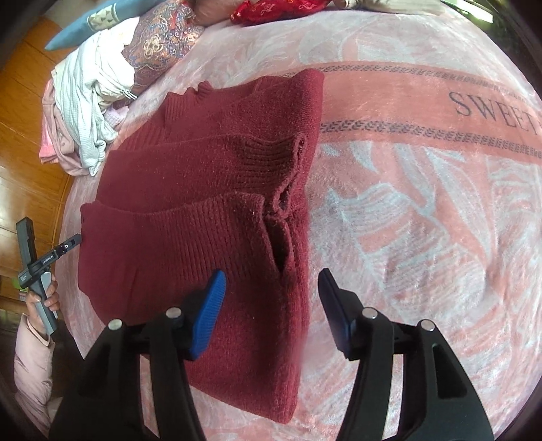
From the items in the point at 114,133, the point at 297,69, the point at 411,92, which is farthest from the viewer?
the point at 114,133

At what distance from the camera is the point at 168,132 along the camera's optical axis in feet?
0.928

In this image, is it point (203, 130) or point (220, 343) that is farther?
point (203, 130)

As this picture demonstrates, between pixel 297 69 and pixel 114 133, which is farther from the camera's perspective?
pixel 114 133

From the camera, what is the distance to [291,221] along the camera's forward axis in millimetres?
154

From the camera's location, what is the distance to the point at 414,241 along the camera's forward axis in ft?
0.445

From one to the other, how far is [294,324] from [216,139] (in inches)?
7.48

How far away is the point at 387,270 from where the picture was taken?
0.456ft

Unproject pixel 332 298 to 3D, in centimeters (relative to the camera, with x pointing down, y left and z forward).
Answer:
(3.6, -2.9, 9.3)

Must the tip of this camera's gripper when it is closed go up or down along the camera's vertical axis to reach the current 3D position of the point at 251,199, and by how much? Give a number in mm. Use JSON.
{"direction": "up", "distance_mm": 53}

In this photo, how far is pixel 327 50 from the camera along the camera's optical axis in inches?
8.87

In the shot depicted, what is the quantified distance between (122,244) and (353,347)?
0.248 m

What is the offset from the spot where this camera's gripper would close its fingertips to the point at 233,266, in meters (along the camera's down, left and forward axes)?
(-0.005, 0.030, 0.022)

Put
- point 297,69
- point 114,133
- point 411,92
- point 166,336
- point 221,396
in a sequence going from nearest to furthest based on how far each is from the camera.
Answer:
point 166,336 → point 221,396 → point 411,92 → point 297,69 → point 114,133

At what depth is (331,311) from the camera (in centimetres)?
9.2

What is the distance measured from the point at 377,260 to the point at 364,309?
0.260 feet

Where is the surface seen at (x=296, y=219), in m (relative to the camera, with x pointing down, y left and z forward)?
(-0.003, -0.018, 0.157)

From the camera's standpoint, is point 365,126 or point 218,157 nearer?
point 365,126

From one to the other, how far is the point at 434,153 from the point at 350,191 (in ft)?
0.314

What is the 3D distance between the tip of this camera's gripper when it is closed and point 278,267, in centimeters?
1.6

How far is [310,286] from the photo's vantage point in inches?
6.16

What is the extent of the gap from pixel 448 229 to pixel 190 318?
0.617 feet

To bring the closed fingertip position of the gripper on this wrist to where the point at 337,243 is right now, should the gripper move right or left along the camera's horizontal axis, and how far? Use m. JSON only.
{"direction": "right", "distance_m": 0.050}

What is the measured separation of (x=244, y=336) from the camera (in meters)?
0.141

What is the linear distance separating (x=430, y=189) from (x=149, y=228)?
0.264 m

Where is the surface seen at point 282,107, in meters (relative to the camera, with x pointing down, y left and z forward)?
(-0.116, -0.010, 0.186)

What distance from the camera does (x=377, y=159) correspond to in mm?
161
